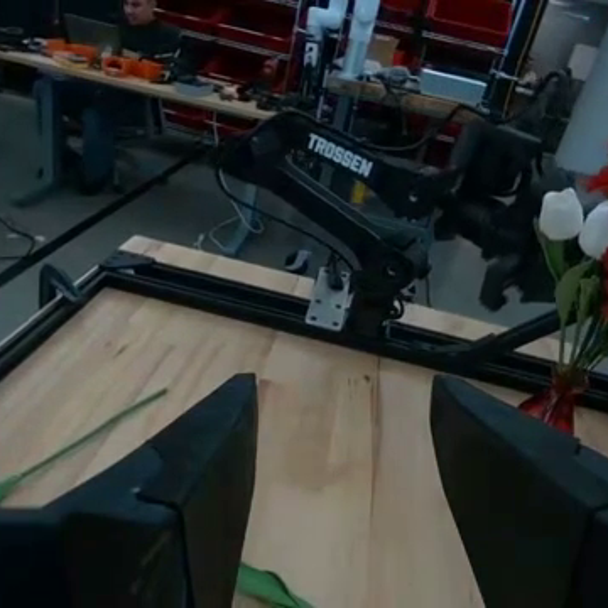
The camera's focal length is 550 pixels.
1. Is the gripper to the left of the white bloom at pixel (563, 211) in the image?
yes
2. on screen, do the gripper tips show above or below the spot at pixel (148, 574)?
above
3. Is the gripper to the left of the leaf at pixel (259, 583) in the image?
no
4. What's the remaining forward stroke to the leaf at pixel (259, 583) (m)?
around 0.221 m
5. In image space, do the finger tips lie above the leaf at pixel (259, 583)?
yes
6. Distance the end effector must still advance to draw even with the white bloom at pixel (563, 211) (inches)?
around 13.6 in
